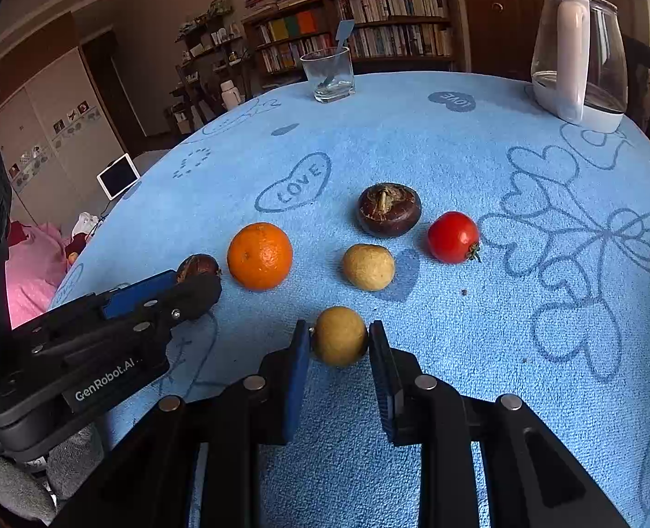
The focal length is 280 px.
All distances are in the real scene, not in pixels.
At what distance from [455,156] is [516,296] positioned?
136mm

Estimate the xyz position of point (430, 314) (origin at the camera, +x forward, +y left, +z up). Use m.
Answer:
(0.133, -0.052, -0.025)

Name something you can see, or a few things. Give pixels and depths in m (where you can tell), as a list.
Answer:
- clear jug (579, 52)
- glossy red tomato (453, 237): 0.135 m
- glass (329, 75)
- small tan fruit (339, 336): 0.110 m

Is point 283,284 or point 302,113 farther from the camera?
point 302,113

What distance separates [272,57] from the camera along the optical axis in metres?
1.872

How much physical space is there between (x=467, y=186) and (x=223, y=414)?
20.2cm

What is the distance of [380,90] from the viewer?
35.0 centimetres

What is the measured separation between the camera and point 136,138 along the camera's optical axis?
3821 mm

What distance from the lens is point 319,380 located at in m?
0.126

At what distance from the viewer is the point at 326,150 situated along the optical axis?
0.845 ft

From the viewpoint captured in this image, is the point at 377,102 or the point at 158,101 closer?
the point at 377,102

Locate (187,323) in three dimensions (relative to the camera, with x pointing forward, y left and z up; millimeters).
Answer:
(168, 91, -39)

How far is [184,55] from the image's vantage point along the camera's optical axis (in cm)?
224.7

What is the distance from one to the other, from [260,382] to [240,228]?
0.160 m

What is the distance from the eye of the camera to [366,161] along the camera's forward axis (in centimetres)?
23.1

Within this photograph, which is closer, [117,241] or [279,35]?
[117,241]

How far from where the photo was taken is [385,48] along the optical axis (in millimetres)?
1420

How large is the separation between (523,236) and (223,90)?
2022 mm
